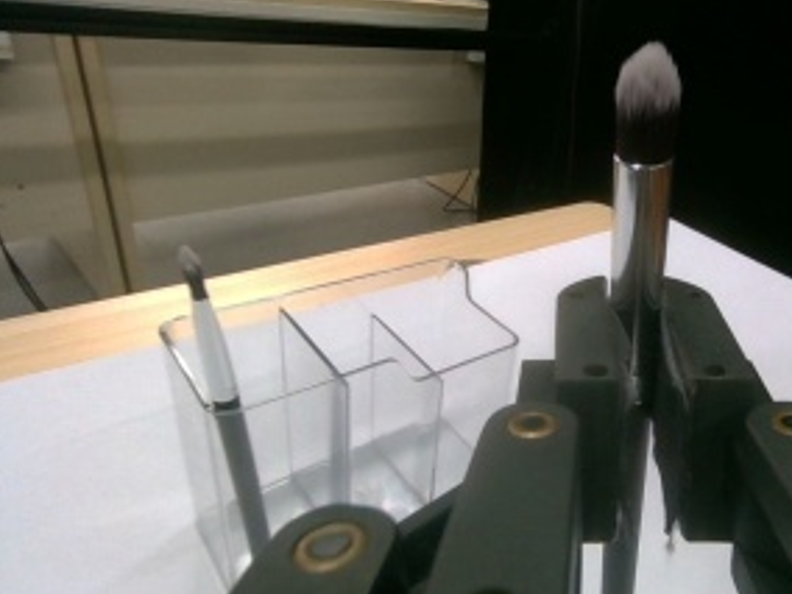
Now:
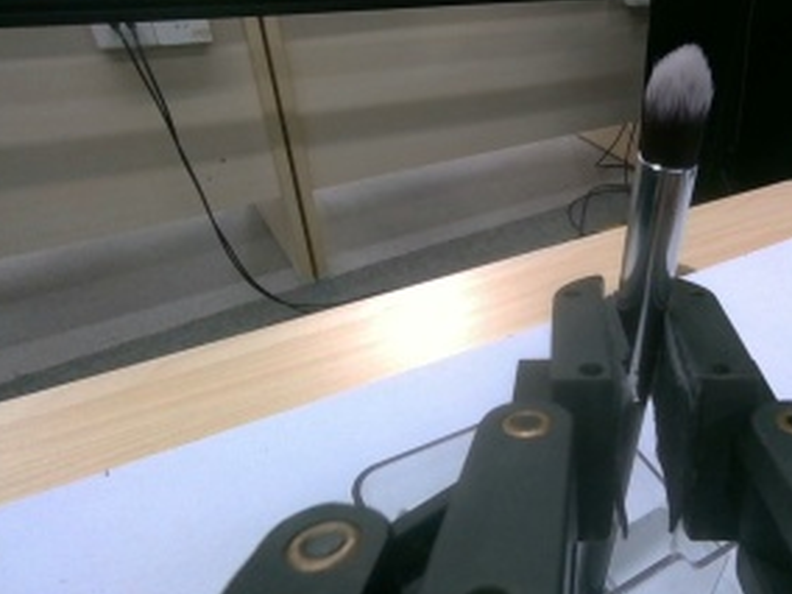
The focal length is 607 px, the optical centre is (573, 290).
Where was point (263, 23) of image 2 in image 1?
[78, 45]
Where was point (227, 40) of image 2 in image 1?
[33, 59]
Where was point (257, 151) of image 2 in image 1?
[65, 179]
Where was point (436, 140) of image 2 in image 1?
[275, 177]
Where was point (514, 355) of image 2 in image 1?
[320, 319]
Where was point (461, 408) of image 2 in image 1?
[267, 356]
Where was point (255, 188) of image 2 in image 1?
[60, 218]
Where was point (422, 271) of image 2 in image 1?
hidden
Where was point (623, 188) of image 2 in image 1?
hidden
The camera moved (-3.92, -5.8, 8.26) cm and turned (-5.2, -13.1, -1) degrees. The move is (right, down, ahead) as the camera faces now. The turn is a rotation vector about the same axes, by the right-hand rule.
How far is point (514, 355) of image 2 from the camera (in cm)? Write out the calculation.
Same point in image 1: (320, 319)
Lens distortion: small
With the camera's turn undone = (320, 319) rotated by (5.2, 13.1, 1) degrees = (471, 261)
Shift in y = 261 − 355 = -94 px
Pixels from centre = 261 − 290 = -29 px
Depth = (focal length × move down − pixels from centre × move ahead) / shift = (607 × (-5.8) − (-29) × 8.26) / (-94) = (-3520.6 − (-239.54)) / (-94) = -3281.06 / (-94) = 34.9 cm
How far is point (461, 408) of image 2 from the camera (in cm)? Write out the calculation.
Same point in image 1: (267, 356)
Lens distortion: small
With the camera's turn undone = (267, 356) rotated by (5.2, 13.1, 1) degrees = (426, 294)
Shift in y = 294 − 408 = -114 px
Pixels from centre = 294 − 290 = 4 px
Depth = (focal length × move down − pixels from centre × move ahead) / shift = (607 × (-5.8) − 4 × 8.26) / (-114) = (-3520.6 − 33.04) / (-114) = -3553.64 / (-114) = 31.2 cm
